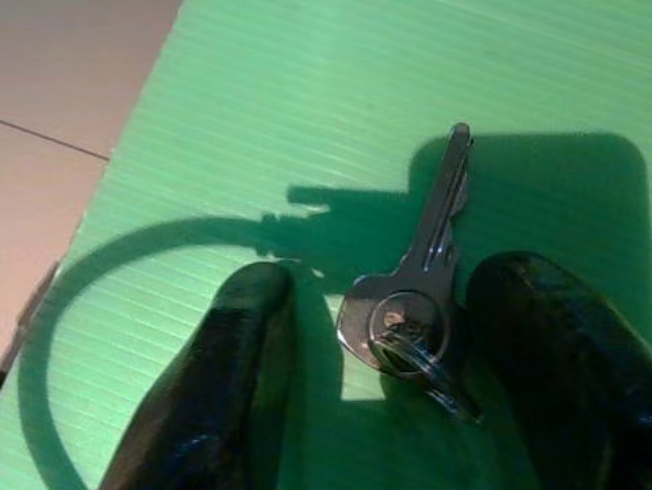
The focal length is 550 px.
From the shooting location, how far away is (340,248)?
114 millimetres

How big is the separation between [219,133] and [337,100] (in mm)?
28

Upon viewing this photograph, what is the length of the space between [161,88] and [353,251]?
2.29 inches

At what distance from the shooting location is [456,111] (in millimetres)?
123

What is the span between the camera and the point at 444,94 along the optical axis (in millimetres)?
124

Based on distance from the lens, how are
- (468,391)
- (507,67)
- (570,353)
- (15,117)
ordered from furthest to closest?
(15,117), (507,67), (468,391), (570,353)

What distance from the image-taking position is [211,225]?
4.60 inches

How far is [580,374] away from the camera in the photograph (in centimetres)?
6.5

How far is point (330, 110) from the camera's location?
0.12 m

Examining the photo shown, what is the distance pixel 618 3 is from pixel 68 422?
0.16m

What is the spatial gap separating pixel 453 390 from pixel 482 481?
1.7 cm

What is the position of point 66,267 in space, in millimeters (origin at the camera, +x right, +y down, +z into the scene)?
(-54, 5, 114)

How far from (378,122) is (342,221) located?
2.6 cm

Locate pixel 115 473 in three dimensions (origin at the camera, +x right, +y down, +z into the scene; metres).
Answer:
(-0.024, 0.026, 0.062)

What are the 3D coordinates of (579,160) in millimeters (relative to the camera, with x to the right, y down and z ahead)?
(57, -19, 118)

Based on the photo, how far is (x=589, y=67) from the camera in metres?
0.12

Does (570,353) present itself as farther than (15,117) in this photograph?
No

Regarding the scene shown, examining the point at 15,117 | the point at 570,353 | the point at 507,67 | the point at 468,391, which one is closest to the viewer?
the point at 570,353

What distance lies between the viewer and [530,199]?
115 millimetres

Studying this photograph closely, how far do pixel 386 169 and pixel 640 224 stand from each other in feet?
0.19

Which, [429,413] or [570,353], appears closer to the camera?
[570,353]

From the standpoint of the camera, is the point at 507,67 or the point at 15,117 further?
the point at 15,117

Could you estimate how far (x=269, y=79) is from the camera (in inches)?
4.95
